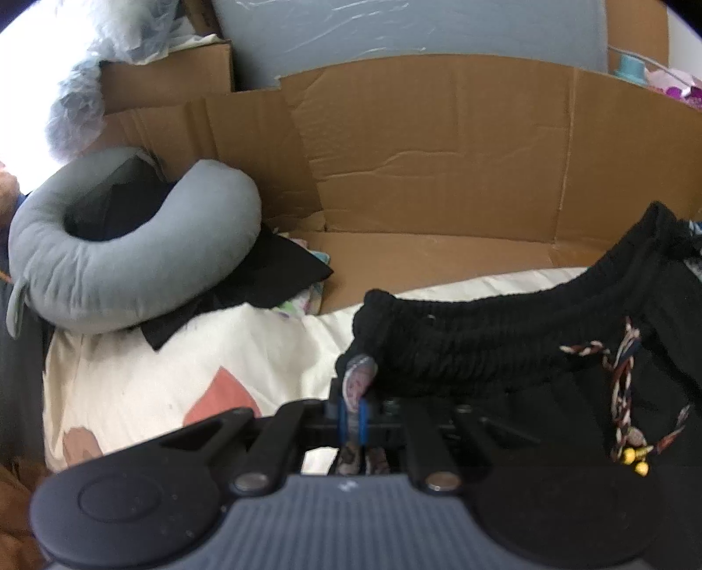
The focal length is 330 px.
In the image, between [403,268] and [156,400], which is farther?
[403,268]

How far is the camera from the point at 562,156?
28.3 centimetres

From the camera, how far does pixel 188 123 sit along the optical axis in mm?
309

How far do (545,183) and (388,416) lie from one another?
364mm

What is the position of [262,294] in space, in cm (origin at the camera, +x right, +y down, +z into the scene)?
(-8.8, -1.4, 31.3)

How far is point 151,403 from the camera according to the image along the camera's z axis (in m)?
0.227

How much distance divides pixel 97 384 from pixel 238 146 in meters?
0.314

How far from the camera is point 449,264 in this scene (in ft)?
1.171

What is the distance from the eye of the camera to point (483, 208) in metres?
0.370

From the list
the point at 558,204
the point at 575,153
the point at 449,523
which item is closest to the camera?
the point at 449,523

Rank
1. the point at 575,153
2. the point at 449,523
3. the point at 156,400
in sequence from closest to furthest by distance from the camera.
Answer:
1. the point at 449,523
2. the point at 156,400
3. the point at 575,153

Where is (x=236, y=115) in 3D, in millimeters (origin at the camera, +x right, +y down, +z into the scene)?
(-133, -226, 313)

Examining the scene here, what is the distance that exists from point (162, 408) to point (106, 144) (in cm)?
36.2

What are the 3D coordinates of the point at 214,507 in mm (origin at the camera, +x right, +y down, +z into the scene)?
(-25, 37, 48)

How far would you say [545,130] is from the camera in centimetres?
26.9

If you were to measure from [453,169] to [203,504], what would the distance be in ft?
1.261

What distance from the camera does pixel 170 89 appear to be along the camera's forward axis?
0.268 m

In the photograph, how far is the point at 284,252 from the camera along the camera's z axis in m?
0.343

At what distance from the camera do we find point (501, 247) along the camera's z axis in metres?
0.357

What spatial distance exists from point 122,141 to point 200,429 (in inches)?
17.02

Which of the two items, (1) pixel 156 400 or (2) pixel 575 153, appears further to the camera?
(2) pixel 575 153

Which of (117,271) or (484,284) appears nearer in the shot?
(117,271)

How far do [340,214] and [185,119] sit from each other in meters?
0.243
